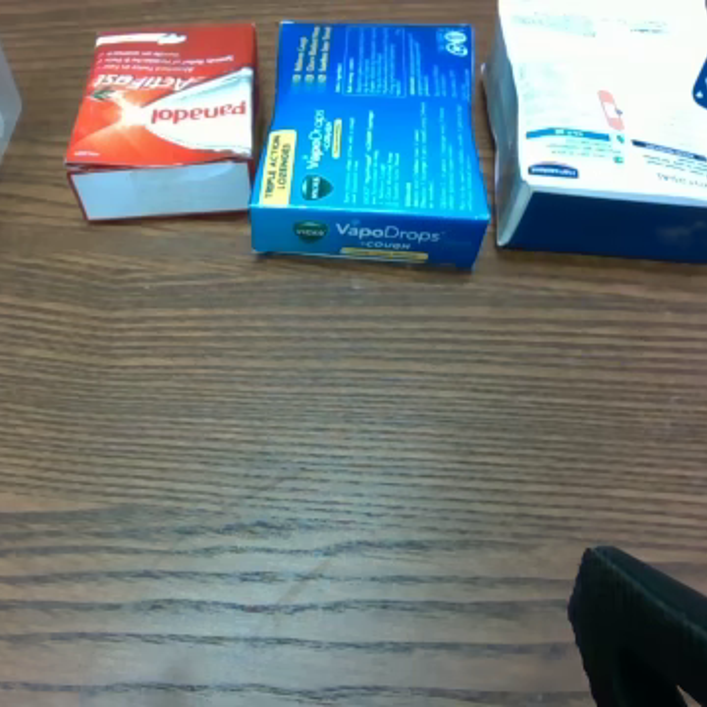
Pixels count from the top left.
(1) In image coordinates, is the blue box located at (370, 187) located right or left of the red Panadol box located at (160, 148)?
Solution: right
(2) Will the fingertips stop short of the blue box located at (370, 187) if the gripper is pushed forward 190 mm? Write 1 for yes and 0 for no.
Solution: 0
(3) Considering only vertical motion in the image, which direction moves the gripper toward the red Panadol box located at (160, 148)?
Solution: up
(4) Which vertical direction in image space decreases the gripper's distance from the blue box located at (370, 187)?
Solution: up
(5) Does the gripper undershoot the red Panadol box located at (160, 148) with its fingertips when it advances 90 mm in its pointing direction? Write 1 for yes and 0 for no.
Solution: 1
